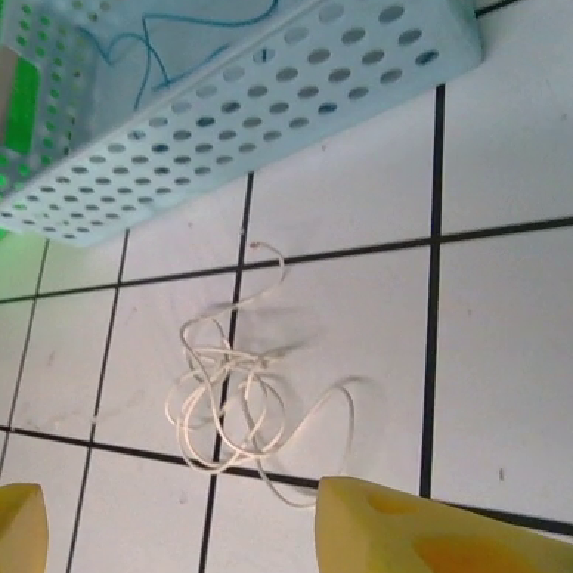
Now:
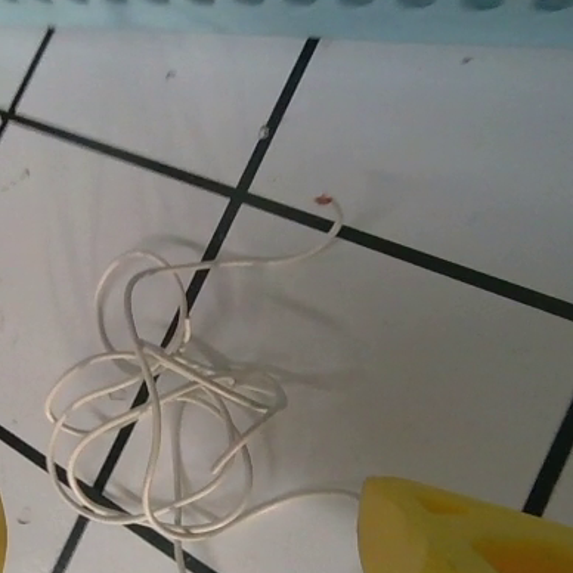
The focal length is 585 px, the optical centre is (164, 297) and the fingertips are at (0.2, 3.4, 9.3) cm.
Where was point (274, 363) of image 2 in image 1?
[280, 344]
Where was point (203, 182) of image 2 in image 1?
[221, 270]
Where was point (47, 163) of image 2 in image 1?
[144, 299]
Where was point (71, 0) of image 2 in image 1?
[128, 211]
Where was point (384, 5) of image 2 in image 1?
[286, 133]
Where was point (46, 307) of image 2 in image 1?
[161, 374]
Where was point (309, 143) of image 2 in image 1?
[264, 225]
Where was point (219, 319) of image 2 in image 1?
[248, 336]
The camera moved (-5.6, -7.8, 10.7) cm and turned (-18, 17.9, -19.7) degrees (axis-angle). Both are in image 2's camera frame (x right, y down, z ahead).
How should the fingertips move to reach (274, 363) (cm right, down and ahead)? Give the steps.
Same point in image 1: (280, 344)
Lens distortion: small
With the camera's turn undone = (280, 344) rotated by (18, -17.9, 19.7) degrees = (107, 166)
Parallax in y = 166 − 363 = -197 px
Pixels from centre = 166 − 297 = -131 px
Depth = (focal length × move down − pixels from centre × move ahead) / parallax = (585 × (-7.8) − (-131) × 10.7) / (-197) = (-4563 − (-1401.7)) / (-197) = -3161.3 / (-197) = 16.0 cm
Right of the camera = (x − centre x) × depth / focal length = (274 − 164) × 16.0 / 585 = 3.0 cm
Down from the camera = (y − centre y) × depth / focal length = (363 − 297) × 16.0 / 585 = 1.8 cm
Offset = (right, down, depth) − fingertips = (3.0, 1.8, 16.0) − (0.2, 3.4, 9.3) = (2.8, -1.6, 6.7) cm
If I closed now, would that point be between the fingertips? no
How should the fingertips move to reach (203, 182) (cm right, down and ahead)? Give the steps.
Same point in image 1: (221, 270)
Lens distortion: small
With the camera's turn undone = (221, 270) rotated by (18, -17.9, 19.7) degrees = (76, 67)
Parallax in x = 76 − 203 = -127 px
Pixels from centre = 76 − 164 = -88 px
Depth = (focal length × move right − pixels from centre × move ahead) / parallax = (585 × (-5.6) − (-88) × 10.7) / (-127) = (-3276 − (-941.6)) / (-127) = -2334.4 / (-127) = 18.4 cm
Right of the camera = (x − centre x) × depth / focal length = (203 − 164) × 18.4 / 585 = 1.2 cm
Down from the camera = (y − centre y) × depth / focal length = (182 − 297) × 18.4 / 585 = -3.6 cm
Offset = (right, down, depth) − fingertips = (1.2, -3.6, 18.4) − (0.2, 3.4, 9.3) = (1.0, -7.0, 9.1) cm
If I closed now, would that point be between the fingertips? no
